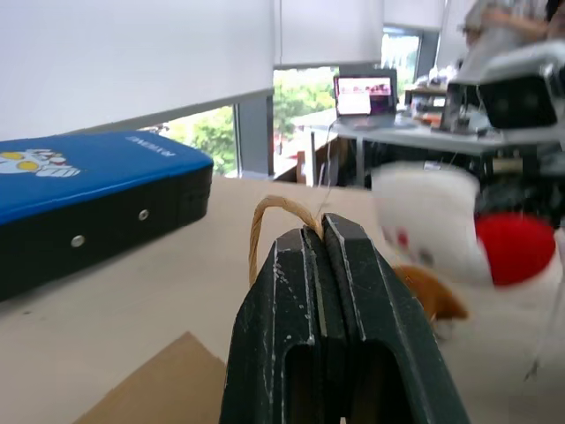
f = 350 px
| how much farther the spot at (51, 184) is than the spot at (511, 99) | 0.153 m |
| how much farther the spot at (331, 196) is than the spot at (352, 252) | 0.569 m |
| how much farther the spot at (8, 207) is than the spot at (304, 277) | 0.241 m |
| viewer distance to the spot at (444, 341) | 0.321 m |
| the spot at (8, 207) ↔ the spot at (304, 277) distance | 0.348 m |
